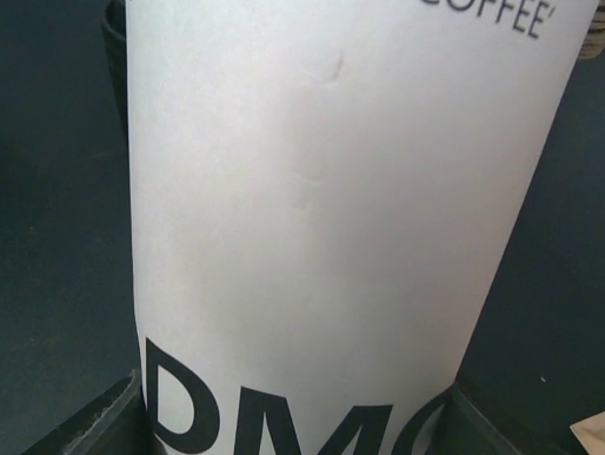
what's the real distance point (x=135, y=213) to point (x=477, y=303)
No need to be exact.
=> about 6cm
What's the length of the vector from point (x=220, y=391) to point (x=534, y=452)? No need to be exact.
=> about 4cm
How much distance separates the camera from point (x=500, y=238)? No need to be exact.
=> about 7cm
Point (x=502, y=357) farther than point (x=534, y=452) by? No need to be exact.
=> about 18cm
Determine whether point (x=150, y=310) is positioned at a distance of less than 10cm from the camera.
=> yes
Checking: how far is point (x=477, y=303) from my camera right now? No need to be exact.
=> about 8cm
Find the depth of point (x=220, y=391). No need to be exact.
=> about 7cm
